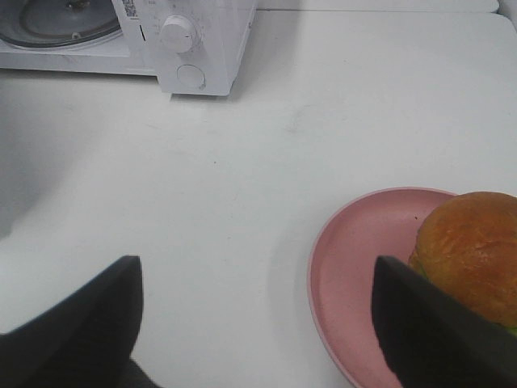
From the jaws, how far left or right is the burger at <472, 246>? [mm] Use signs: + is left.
-149
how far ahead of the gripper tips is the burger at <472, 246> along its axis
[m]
0.139
